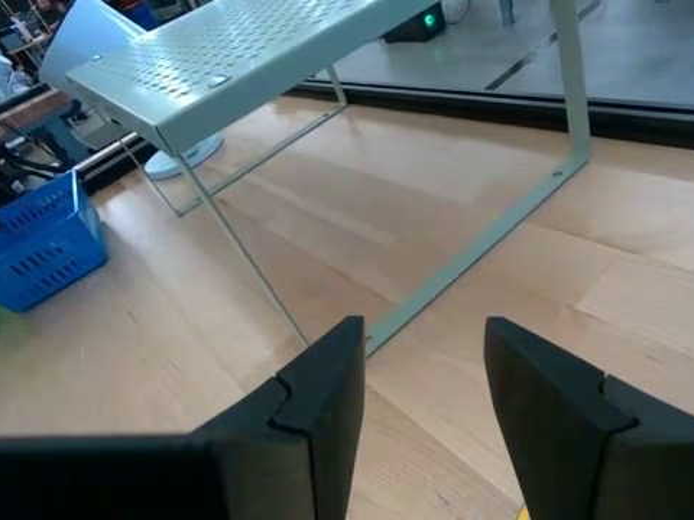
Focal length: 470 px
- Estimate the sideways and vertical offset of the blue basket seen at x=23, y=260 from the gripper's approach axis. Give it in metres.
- Go 0.327 metres left and 0.090 metres down.
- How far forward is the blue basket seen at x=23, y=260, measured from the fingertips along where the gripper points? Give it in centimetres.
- 28.2 centimetres along the approach axis.
